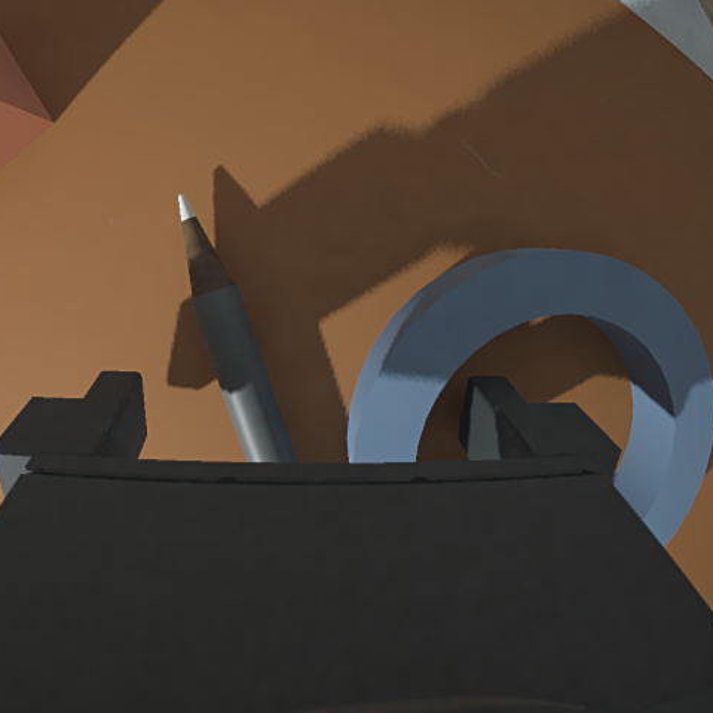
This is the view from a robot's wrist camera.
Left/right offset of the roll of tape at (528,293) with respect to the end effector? right by 5.1 centimeters
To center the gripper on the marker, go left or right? left
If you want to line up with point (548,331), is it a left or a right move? right
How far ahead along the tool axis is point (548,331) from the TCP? 0.8 centimeters
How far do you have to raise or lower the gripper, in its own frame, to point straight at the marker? up by 1.6 centimeters
